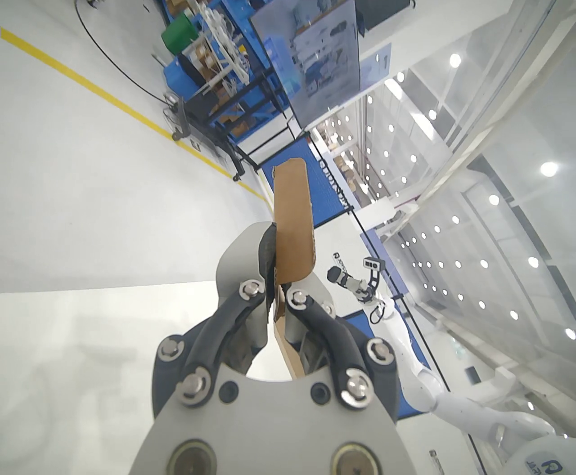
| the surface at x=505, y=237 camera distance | 147.2 in |
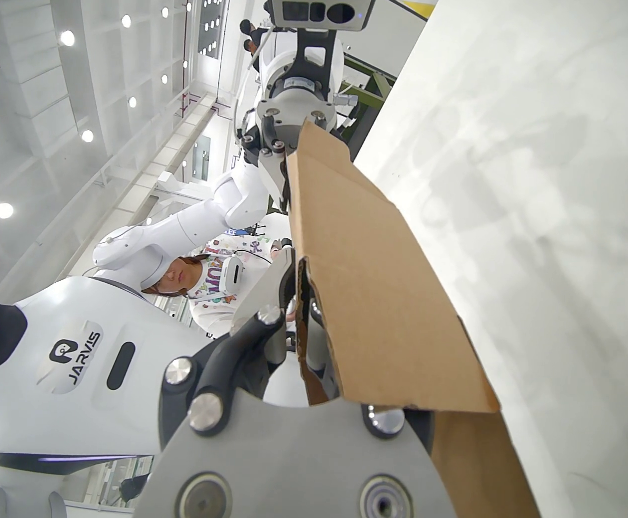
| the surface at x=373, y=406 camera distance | 2.4 in |
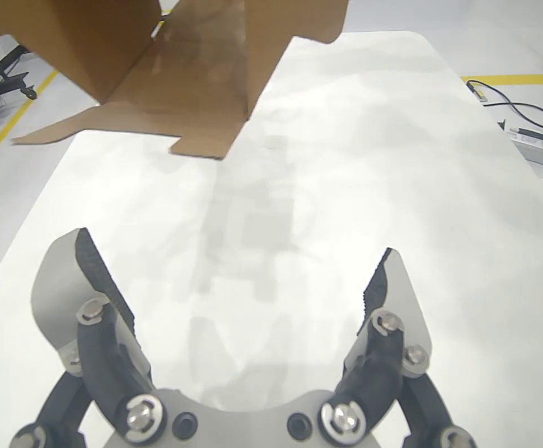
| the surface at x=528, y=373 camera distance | 7.4 in |
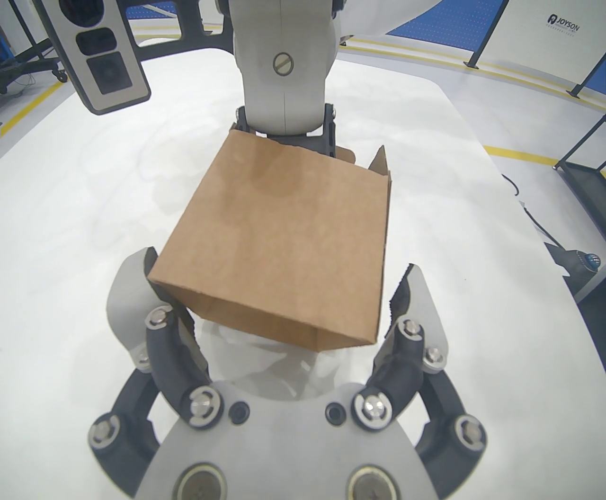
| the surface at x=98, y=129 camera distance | 9.7 in |
